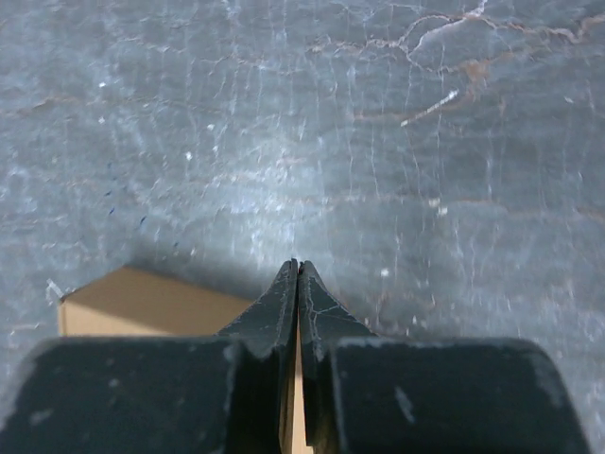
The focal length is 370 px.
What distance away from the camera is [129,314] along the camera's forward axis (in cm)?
23.1

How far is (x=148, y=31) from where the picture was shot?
0.234 m

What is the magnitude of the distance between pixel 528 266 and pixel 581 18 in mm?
128

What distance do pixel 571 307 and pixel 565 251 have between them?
35 millimetres

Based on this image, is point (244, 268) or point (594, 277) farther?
point (244, 268)

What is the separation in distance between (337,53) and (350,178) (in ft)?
0.235

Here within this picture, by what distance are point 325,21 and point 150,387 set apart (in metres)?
0.219

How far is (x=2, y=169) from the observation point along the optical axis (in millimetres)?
299

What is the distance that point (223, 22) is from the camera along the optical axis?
220mm

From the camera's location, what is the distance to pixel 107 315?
0.749ft

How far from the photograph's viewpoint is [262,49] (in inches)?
8.61

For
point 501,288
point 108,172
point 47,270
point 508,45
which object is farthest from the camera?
point 47,270

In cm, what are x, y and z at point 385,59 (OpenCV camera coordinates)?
(4.6, -9.3, 20.3)

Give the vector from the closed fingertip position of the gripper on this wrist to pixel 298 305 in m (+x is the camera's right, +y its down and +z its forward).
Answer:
(0.001, 0.004, -0.048)

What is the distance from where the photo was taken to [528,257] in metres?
0.211

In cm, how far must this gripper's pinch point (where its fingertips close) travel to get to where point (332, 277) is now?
10.2

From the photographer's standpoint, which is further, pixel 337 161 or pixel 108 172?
pixel 108 172

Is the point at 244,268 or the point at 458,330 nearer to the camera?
the point at 458,330

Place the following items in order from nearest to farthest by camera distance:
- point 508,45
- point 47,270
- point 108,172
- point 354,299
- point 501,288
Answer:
point 508,45 < point 501,288 < point 354,299 < point 108,172 < point 47,270

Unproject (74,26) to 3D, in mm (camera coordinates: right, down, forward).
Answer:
(-155, -136, 247)

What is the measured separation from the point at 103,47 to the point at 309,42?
0.143 meters

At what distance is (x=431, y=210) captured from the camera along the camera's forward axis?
21.9 centimetres

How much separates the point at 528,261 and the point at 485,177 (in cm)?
5.6

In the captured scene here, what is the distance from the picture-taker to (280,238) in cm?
25.0

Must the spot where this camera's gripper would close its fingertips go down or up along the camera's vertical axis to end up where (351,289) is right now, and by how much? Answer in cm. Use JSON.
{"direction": "down", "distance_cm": 2.4}

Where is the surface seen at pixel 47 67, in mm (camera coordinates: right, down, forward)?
(-183, -115, 262)

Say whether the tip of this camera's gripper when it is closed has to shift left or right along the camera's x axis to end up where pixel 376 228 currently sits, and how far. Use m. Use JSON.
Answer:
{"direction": "right", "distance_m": 0.048}
